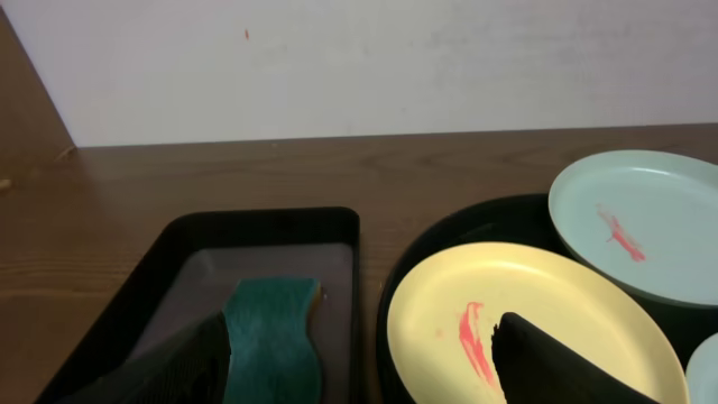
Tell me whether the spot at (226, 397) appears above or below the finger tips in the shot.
below
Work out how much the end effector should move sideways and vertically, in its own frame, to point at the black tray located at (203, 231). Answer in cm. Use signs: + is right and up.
-16.0, -11.6
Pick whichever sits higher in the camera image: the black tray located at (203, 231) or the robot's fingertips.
the black tray located at (203, 231)
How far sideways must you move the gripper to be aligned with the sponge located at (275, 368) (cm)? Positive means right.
-5.4
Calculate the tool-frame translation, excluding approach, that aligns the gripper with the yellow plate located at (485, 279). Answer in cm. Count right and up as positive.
10.6, -12.5
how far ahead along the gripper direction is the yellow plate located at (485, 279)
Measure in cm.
18.1
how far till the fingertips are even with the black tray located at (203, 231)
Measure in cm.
24.7
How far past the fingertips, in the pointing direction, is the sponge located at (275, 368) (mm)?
89
